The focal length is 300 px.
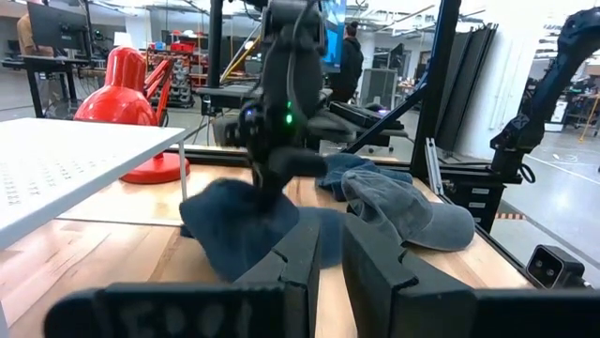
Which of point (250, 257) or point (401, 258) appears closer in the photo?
point (401, 258)

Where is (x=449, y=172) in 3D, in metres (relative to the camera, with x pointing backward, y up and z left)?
(-0.817, -0.002, -0.397)

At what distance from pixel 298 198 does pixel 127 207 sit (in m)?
0.29

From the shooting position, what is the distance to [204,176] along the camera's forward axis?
637 mm

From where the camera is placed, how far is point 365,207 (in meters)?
0.45

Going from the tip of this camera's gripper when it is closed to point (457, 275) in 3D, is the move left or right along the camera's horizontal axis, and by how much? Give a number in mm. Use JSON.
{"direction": "right", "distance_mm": 186}

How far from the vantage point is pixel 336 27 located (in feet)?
4.60

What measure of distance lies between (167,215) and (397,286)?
47.5cm

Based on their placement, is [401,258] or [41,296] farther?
[41,296]

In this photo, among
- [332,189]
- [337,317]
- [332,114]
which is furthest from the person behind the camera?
[332,114]

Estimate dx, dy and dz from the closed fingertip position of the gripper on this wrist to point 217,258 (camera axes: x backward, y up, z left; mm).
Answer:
(-205, -71, 98)

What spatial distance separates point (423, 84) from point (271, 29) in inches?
21.53

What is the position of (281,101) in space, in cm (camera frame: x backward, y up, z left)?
(-30.7, 7.0, 2.1)

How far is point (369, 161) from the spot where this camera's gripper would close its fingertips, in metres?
0.57

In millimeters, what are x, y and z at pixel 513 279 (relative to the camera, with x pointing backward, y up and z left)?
(-379, -136, -266)

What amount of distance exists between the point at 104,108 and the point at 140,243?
0.743 ft

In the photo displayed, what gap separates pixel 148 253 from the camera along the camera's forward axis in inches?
14.90

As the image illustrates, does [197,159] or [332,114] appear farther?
[332,114]

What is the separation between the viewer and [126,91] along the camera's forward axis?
19.05 inches

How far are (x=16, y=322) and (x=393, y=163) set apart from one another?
2.469ft

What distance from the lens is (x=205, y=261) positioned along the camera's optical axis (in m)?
0.37

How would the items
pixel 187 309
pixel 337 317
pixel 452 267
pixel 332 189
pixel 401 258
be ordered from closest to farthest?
1. pixel 187 309
2. pixel 401 258
3. pixel 337 317
4. pixel 452 267
5. pixel 332 189

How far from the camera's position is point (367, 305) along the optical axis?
0.08m

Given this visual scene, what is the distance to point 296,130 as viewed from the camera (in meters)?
0.32

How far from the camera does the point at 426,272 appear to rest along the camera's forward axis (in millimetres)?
63

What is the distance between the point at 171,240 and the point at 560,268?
489 mm

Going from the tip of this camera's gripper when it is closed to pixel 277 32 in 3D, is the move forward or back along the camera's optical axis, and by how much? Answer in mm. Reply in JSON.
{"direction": "forward", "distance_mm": 187}
